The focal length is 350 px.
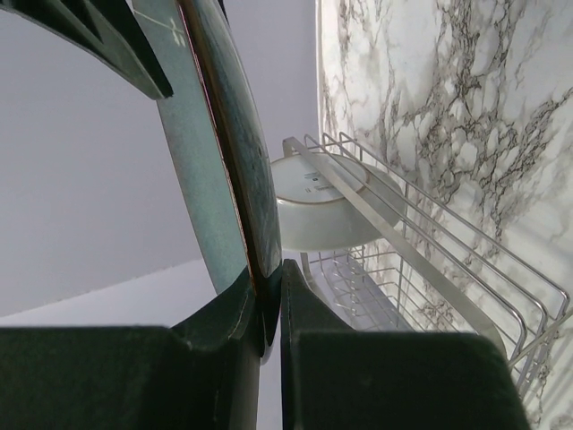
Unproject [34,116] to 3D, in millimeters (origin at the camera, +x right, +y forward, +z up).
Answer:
(-381, 519, 155)

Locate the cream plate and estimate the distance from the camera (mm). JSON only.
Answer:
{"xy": [313, 224], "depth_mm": 354}

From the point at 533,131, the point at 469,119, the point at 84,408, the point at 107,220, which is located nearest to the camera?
the point at 84,408

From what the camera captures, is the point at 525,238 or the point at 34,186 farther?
the point at 34,186

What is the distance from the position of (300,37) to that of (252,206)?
23.24 inches

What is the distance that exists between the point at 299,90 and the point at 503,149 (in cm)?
42.6

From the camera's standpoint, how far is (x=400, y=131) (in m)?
0.437

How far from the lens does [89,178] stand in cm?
59.3

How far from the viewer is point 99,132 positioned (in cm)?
56.3

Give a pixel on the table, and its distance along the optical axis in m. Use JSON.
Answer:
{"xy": [430, 80], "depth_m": 0.367}

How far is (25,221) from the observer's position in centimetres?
59.0

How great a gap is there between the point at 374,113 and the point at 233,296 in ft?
1.447

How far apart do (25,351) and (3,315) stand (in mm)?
834

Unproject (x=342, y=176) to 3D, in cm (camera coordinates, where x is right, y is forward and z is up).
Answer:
(6.2, 40.6, 5.0)

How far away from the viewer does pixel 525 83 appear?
0.270 meters

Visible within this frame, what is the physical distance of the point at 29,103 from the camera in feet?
1.670

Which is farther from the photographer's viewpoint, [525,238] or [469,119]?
[469,119]

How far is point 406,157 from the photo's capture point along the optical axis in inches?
17.33

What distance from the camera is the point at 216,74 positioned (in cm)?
8.7

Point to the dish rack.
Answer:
(394, 230)
